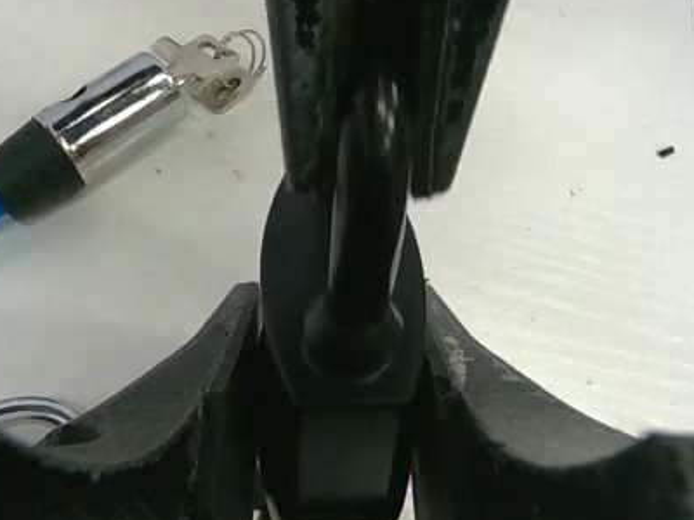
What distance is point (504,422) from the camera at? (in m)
0.079 meters
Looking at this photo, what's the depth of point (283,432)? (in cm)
10.2 centimeters
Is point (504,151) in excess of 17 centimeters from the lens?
yes
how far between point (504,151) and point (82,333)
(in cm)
14.0 centimeters
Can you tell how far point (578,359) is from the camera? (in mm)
187 millimeters
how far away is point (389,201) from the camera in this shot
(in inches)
3.0 inches
